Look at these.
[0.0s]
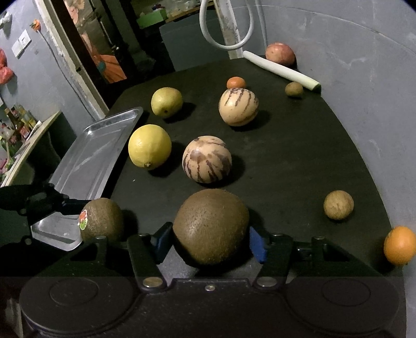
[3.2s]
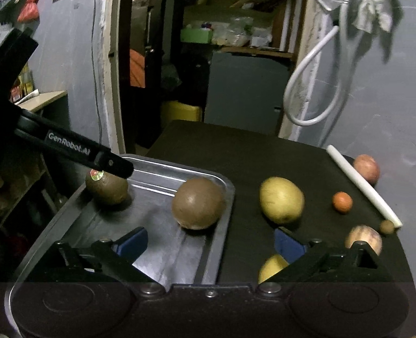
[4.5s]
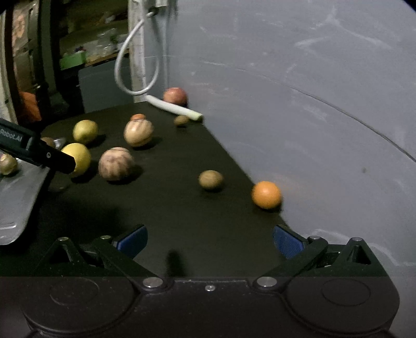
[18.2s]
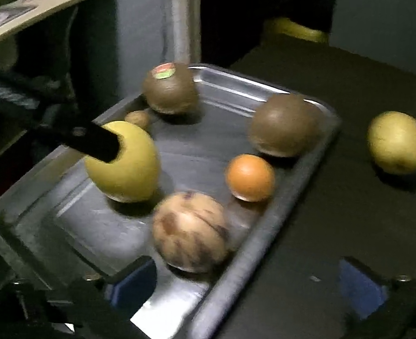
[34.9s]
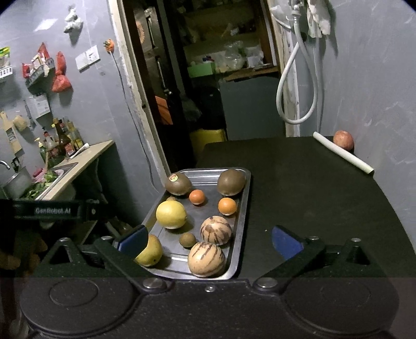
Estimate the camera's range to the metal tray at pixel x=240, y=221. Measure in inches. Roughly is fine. about 13 inches
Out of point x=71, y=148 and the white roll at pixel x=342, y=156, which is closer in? the white roll at pixel x=342, y=156
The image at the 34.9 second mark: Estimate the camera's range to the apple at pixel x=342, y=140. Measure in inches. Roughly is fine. about 18 inches
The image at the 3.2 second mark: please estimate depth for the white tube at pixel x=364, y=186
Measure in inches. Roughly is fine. about 12 inches
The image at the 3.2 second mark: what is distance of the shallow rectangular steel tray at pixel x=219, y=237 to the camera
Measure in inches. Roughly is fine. about 8 inches
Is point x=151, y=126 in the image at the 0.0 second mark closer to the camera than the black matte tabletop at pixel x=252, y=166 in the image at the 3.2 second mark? yes
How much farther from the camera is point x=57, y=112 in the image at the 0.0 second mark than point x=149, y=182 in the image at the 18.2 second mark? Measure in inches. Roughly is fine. 22 inches
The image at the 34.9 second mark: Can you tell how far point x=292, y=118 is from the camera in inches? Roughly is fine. about 32 inches
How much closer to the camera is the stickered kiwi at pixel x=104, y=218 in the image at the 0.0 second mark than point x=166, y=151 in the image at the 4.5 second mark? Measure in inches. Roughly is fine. 6 inches
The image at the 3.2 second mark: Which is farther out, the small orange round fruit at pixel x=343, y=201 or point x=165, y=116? point x=165, y=116
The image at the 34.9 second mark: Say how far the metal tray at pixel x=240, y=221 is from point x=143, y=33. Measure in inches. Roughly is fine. about 67 inches
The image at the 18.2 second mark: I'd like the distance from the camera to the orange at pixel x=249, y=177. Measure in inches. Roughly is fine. about 9 inches
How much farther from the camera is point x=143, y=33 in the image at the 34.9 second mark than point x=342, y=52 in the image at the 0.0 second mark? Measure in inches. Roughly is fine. 42 inches
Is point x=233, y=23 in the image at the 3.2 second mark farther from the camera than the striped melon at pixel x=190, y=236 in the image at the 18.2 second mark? yes
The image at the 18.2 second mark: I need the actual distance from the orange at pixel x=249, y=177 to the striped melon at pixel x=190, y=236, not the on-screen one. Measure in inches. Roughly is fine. about 3 inches
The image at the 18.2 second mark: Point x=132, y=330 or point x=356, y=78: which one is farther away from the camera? point x=356, y=78
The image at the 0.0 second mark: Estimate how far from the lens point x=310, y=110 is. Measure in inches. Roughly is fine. about 10 inches
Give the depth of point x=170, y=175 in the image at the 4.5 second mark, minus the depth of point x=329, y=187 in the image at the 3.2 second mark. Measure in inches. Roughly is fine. -2 inches
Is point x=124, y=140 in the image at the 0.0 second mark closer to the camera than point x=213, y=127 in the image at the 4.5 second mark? yes
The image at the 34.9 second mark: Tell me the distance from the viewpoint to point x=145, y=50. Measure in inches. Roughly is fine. about 53 inches
